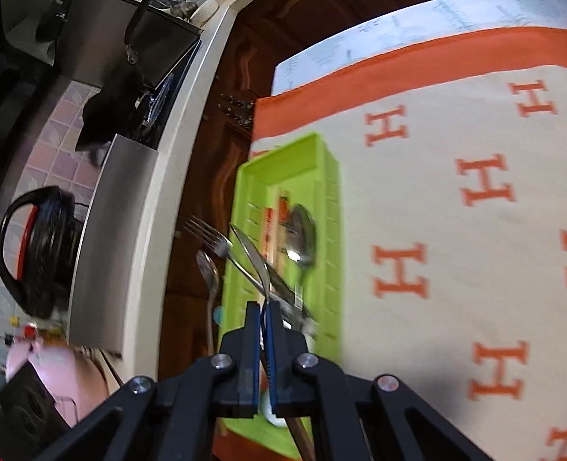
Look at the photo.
Question: As seen in the photo, which lies farther from the camera: the green tray or pixel (429, 306)?
Answer: The green tray.

Question: Quick one: depth of pixel (153, 343)?
Answer: 12.1 in.

Question: quick check: pixel (80, 109) or the orange-lettered cloth at (474, 244) closer to cam?
Answer: The orange-lettered cloth at (474, 244).

